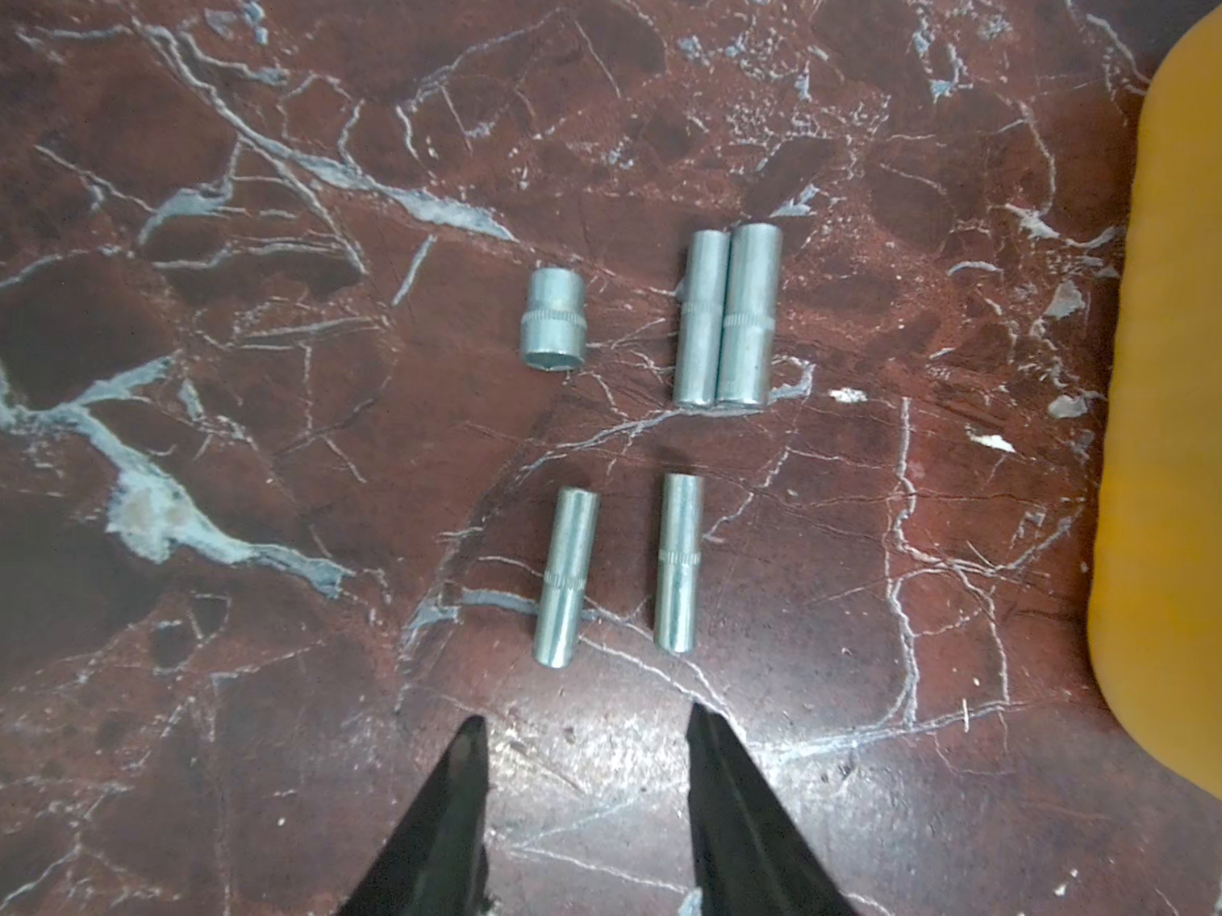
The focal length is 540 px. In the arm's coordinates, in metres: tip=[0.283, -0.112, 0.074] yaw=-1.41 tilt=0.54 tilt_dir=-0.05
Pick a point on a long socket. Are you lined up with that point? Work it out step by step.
Long socket: pixel (569, 561)
Spot straight below the gripper: (567, 639)
Gap right in the picture: about 0.001 m
Gap up in the picture: about 0.019 m
Picture right, in the arm's axes = (cos(yaw), sin(yaw)) = (cos(-1.41), sin(-1.41)) = (0.160, -0.987)
Picture up, in the arm's axes = (-sin(yaw), cos(yaw)) = (0.987, 0.160)
Move = gap right * picture right + gap up * picture up = 0.001 * (0.160, -0.987) + 0.019 * (0.987, 0.160) = (0.019, 0.002) m
New position = tip + move = (0.283, -0.112) + (0.019, 0.002) = (0.302, -0.110) m
Length of the move = sqrt(0.019^2 + 0.002^2) = 0.019 m
Lined up (within 0.02 m)? 0.019 < 0.02, so yes
